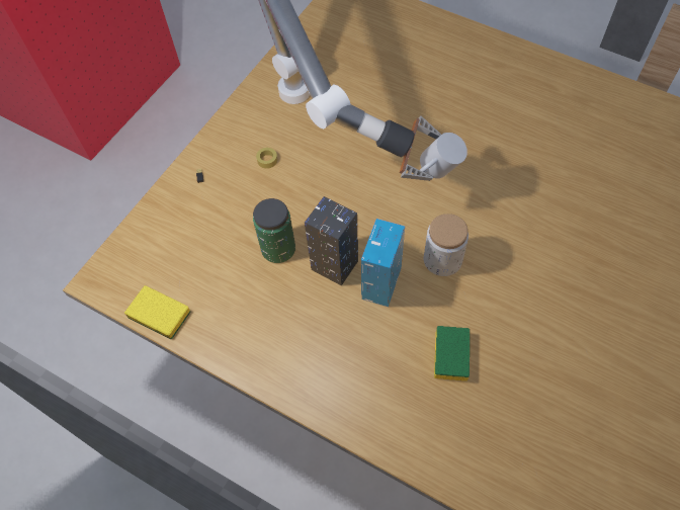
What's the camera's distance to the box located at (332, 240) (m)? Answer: 1.3 m
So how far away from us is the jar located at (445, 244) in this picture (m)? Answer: 1.4 m
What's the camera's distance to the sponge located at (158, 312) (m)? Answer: 1.5 m
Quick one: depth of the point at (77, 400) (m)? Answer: 0.9 m
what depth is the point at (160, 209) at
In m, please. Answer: 1.6 m
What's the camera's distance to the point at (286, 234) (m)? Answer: 1.4 m
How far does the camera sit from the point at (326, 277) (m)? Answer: 1.5 m
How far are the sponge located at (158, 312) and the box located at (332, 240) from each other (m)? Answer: 0.4 m
